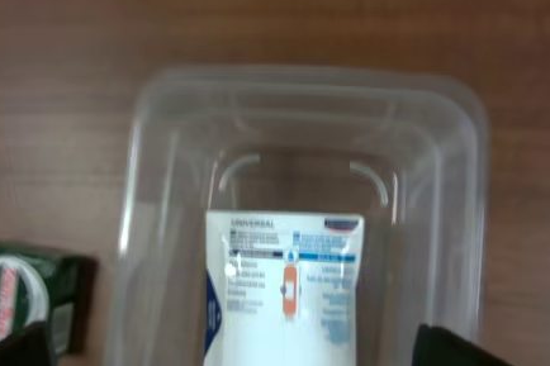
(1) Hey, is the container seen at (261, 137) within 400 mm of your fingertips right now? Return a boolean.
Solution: true
